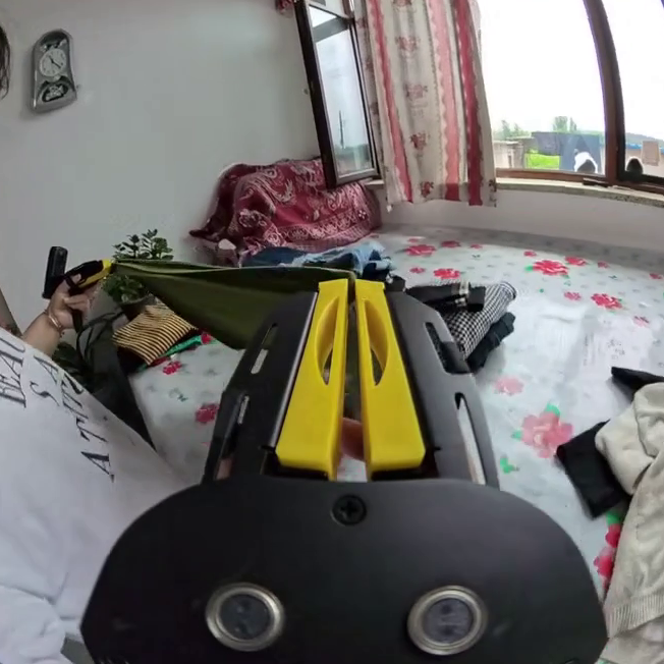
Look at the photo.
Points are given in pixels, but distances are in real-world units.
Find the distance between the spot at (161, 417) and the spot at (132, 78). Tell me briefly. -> Estimated: 1.88 m.
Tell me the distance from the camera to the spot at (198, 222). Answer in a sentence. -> It's roughly 1.69 m from the lens.
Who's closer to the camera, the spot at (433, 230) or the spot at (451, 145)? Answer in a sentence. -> The nearer one is the spot at (451, 145).
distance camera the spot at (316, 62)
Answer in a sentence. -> The depth is 1.31 m.
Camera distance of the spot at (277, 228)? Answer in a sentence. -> I'd say 1.59 m.
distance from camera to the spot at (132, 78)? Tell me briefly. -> Estimated at 1.02 m.
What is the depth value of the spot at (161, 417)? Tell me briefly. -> Approximately 0.77 m.
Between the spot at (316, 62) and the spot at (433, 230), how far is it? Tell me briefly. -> Close to 1.42 m.
